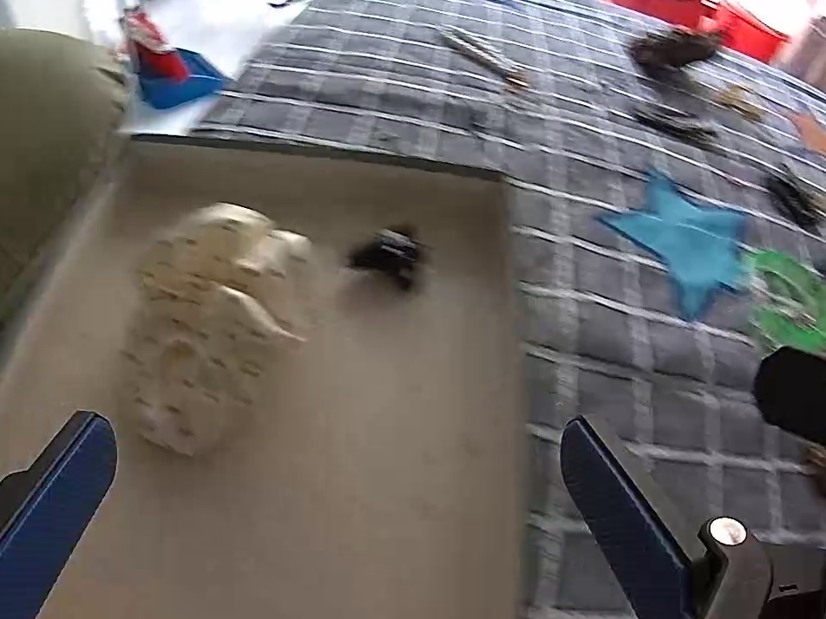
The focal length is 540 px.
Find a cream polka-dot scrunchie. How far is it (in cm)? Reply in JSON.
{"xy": [219, 320], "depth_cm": 19.4}
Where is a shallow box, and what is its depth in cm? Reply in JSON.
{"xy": [332, 537], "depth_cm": 18.0}
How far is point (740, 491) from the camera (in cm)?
18.6
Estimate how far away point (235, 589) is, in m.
0.165
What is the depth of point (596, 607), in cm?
16.1
